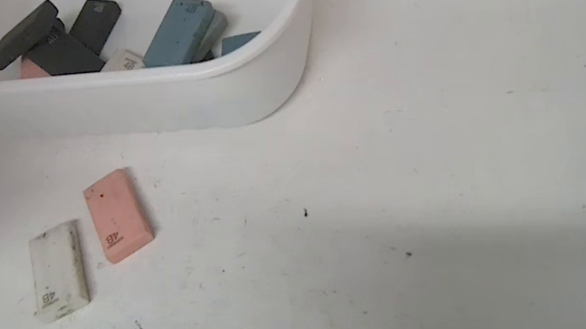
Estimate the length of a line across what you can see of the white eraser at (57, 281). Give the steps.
Physical span ≈ 4.5 cm
Edge pixels: (48, 231), (64, 315)
Span in the image = √((64 − 48)² + (315 − 231)²) = 86 px
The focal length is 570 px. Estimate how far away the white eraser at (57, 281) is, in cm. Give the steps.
Distance = focal length × physical span ÷ span in the image = 570 × 4.5 ÷ 86 = 29.8 cm
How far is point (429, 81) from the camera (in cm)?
29.2
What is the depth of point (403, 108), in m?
0.290
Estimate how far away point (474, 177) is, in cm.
26.2
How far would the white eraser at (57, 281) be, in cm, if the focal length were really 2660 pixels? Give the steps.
Distance = focal length × physical span ÷ span in the image = 2660 × 4.5 ÷ 86 = 139.2 cm
